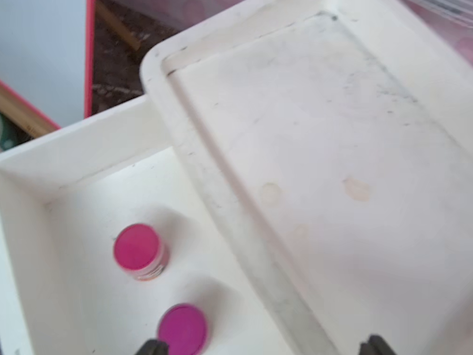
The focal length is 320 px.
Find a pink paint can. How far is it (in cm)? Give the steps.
Pixel: (141, 252)
Edge pixels: (121, 231), (160, 272)
Apparent span = sqrt((160 - 121)**2 + (272 - 231)**2) = 57 px
Actual span ~ 4.0 cm
Distance from the camera = focal length * actual span / apparent span = 320 * 4.0 / 57 = 22.5 cm
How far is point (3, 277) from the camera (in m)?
0.179
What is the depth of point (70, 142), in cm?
23.1
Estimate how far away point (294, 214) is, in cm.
19.7
